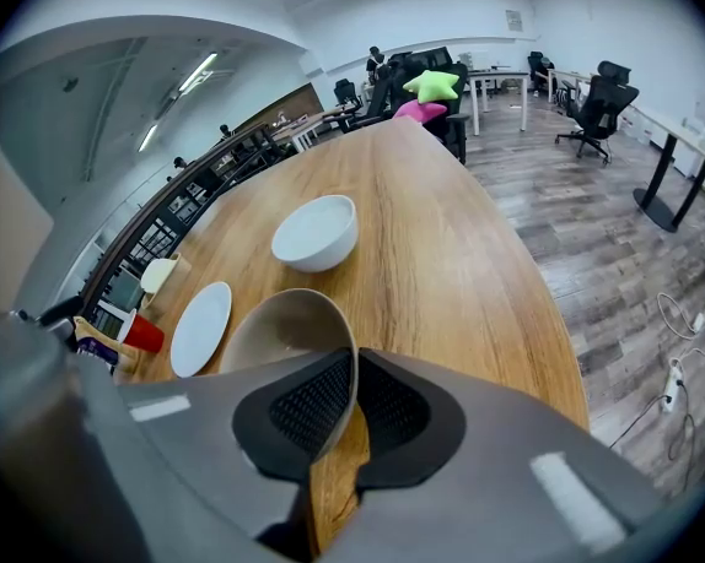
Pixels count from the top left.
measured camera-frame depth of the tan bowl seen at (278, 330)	15 cm.
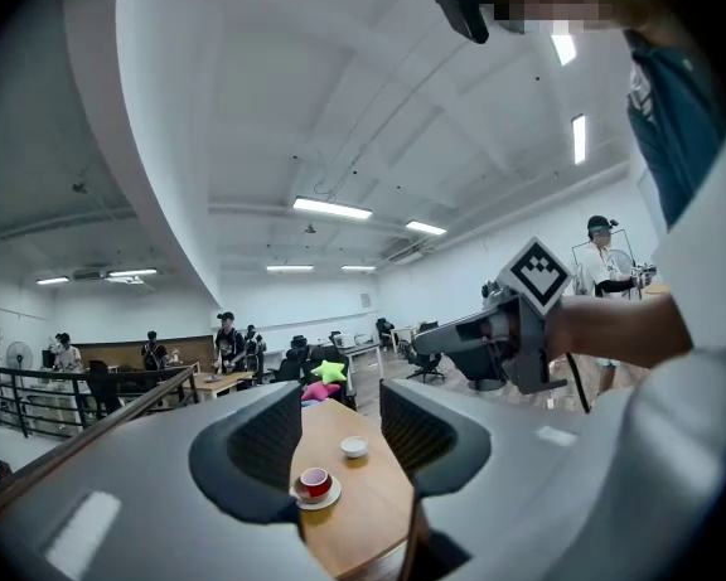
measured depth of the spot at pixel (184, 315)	397 cm.
